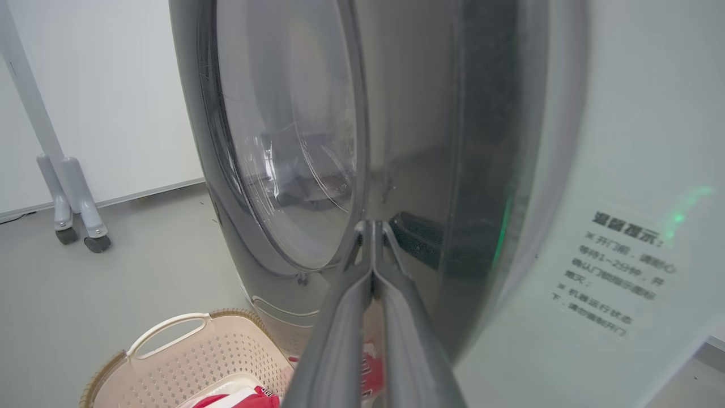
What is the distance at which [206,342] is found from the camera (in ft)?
1.284

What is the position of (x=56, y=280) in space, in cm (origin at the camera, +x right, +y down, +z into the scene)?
(-74.7, 12.7, 64.4)

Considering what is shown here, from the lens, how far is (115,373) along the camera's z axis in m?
0.333

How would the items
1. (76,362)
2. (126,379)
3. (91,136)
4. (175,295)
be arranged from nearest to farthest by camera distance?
(126,379)
(76,362)
(175,295)
(91,136)

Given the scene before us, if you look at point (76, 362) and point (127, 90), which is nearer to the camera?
point (76, 362)

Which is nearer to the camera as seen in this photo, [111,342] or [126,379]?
[126,379]

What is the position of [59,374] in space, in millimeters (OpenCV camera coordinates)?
(-504, 246, 433)

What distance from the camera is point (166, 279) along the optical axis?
0.659 metres

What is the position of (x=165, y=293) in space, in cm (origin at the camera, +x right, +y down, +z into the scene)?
(-44.0, 14.8, 61.6)

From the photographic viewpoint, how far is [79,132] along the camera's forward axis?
76.4 cm

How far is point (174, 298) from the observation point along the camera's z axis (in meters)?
0.605

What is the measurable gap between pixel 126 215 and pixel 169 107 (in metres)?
0.423

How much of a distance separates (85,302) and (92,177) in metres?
0.452

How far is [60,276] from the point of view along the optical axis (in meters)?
0.656

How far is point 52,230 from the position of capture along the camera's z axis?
0.841 m

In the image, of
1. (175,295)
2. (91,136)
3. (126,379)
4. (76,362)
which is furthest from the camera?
(91,136)

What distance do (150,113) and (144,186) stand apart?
240mm

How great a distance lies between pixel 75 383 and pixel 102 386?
192mm

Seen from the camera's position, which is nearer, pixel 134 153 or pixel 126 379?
pixel 126 379

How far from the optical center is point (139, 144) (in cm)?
87.8

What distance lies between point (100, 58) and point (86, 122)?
7.38 inches

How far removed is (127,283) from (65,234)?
13.93 inches

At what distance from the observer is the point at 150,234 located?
2.802 feet
